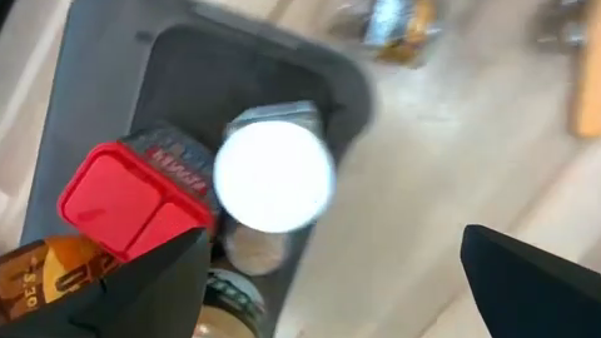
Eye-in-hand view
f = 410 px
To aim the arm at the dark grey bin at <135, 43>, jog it 4.4 inches left and 1.8 inches up.
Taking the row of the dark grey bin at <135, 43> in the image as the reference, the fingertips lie below it.
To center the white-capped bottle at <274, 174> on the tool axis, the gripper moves 0.8 inches left and 0.1 inches up.
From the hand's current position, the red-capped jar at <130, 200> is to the left.
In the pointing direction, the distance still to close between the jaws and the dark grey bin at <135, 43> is 6.5 inches.
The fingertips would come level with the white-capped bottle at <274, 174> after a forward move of 1.9 inches.
